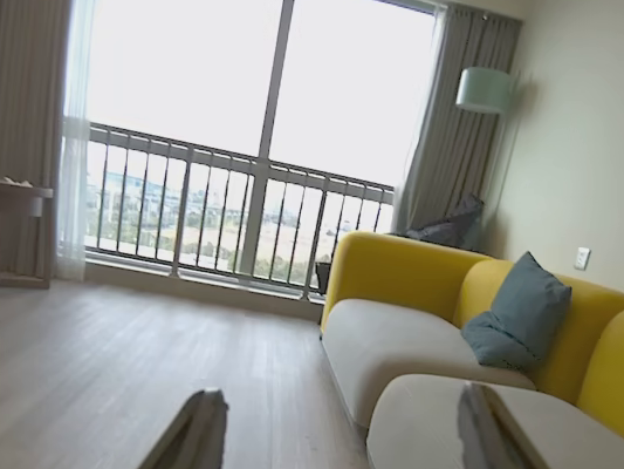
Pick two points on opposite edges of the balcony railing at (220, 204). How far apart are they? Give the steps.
Real span ≈ 77.7 cm
Endpoints: (207, 272), (232, 152)
Apparent span = √((232 - 207)² + (272 - 152)²) = 123 px
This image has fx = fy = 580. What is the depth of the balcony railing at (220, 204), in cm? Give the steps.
Depth = focal length · real span / apparent span = 580 · 77.7 / 123 = 366.4 cm
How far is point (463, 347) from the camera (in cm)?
192.7
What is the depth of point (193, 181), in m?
3.64
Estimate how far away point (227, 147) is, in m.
3.61
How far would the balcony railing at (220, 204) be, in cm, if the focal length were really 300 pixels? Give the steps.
Depth = focal length · real span / apparent span = 300 · 77.7 / 123 = 189.5 cm
